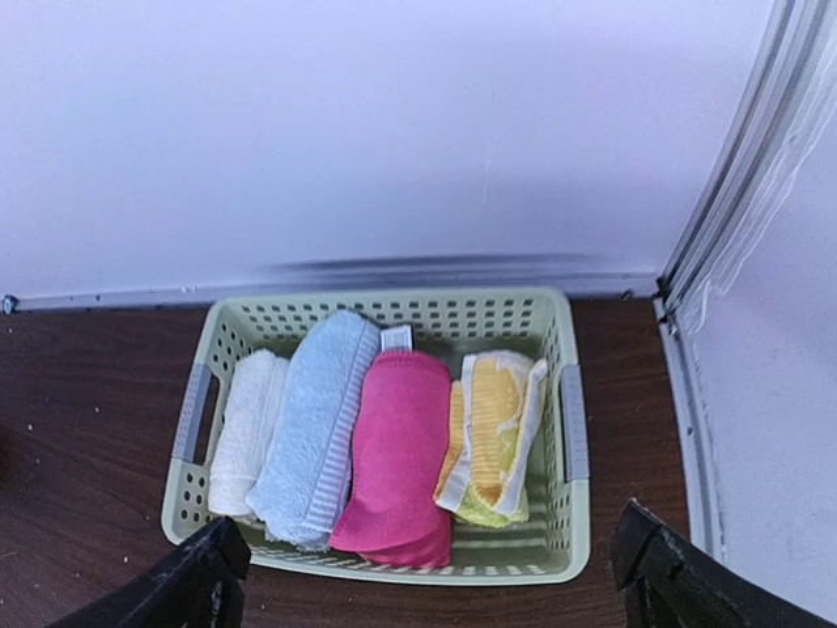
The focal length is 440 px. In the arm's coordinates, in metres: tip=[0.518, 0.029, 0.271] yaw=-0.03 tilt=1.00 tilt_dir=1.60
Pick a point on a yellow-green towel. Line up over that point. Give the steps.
Yellow-green towel: pixel (495, 402)
Spot straight below the gripper: (465, 562)
Gap right in the image ≈ 0.028 m
Gap up in the image ≈ 0.111 m
Image right, in the arm's axes = (cos(yaw), sin(yaw)) = (cos(-0.03), sin(-0.03)) = (1.000, -0.030)
Image up, in the arm's axes = (-sin(yaw), cos(yaw)) = (0.030, 1.000)
Move = gap right × image right + gap up × image up = 0.028 × (1.000, -0.030) + 0.111 × (0.030, 1.000) = (0.031, 0.110) m
New position = tip + move = (0.518, 0.029) + (0.031, 0.110) = (0.549, 0.139) m
Distance to move = √(0.031² + 0.110²) = 0.114 m
Lined up already (within 0.02 m)? 0.114 ≥ 0.02, so no
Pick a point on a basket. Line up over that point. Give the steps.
Basket: pixel (542, 550)
Spot straight below the gripper: (465, 562)
Gap right in the image ≈ 0.060 m
Gap up in the image ≈ 0.006 m
Image right, in the arm's axes = (cos(yaw), sin(yaw)) = (cos(-0.03), sin(-0.03)) = (1.000, -0.030)
Image up, in the arm's axes = (-sin(yaw), cos(yaw)) = (0.030, 1.000)
Move = gap right × image right + gap up × image up = 0.060 × (1.000, -0.030) + 0.006 × (0.030, 1.000) = (0.060, 0.004) m
New position = tip + move = (0.518, 0.029) + (0.060, 0.004) = (0.578, 0.033) m
Distance to move = √(0.060² + 0.004²) = 0.060 m
Lined up already (within 0.02 m)? 0.060 ≥ 0.02, so no
